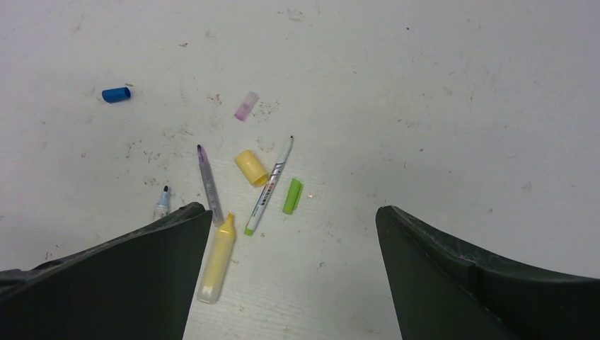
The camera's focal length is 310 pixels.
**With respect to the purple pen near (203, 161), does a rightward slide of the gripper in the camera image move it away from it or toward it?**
away from it

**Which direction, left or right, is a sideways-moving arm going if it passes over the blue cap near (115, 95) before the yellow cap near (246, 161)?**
right

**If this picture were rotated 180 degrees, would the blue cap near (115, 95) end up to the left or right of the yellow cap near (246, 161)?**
right

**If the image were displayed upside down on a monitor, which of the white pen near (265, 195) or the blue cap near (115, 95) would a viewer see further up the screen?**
the white pen

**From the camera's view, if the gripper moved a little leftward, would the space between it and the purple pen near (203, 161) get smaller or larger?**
smaller

